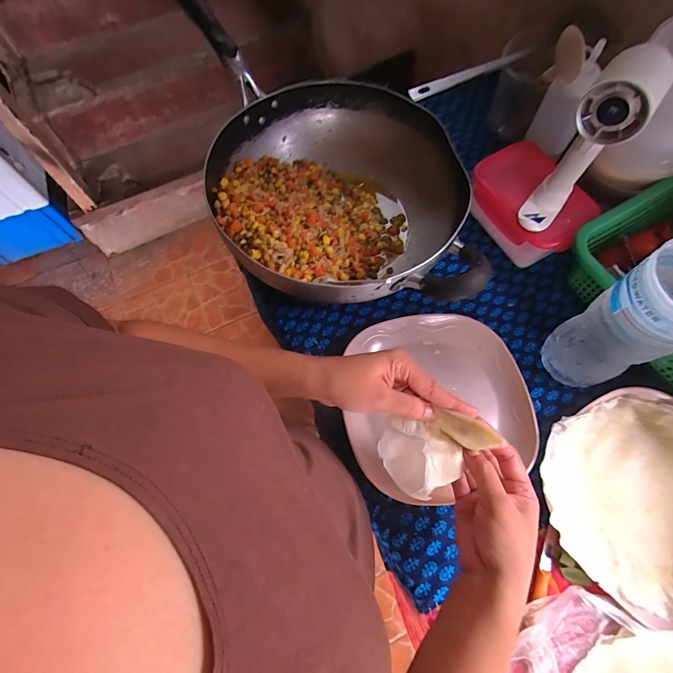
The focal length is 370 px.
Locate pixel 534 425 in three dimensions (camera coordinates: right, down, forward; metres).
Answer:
(0.228, 0.102, 0.419)

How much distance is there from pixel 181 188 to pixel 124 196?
0.200 m

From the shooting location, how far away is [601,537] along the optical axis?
37.5cm

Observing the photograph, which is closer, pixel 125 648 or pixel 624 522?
pixel 125 648

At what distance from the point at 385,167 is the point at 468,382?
32.7 cm

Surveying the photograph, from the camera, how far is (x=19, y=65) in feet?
4.123

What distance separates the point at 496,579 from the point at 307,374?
0.716 feet

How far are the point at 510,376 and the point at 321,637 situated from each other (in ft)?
1.183

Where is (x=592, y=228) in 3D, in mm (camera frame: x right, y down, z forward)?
(303, -128, 431)

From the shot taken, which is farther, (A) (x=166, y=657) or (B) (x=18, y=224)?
(B) (x=18, y=224)

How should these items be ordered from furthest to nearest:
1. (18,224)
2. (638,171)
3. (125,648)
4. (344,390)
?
(18,224)
(638,171)
(344,390)
(125,648)

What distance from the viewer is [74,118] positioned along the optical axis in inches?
50.30

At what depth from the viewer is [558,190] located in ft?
1.412

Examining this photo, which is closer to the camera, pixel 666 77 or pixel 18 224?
pixel 666 77

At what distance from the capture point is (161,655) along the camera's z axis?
14.0cm

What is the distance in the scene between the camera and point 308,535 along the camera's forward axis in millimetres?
214

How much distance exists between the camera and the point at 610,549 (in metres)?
0.372

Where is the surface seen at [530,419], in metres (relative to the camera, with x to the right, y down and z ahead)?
(0.226, 0.097, 0.424)

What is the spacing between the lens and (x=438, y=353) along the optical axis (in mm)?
466

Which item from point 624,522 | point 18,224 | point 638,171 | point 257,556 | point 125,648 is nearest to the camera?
point 125,648

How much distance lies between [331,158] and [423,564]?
54.3 cm

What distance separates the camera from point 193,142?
1.610 m

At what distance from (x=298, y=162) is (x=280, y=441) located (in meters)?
0.438
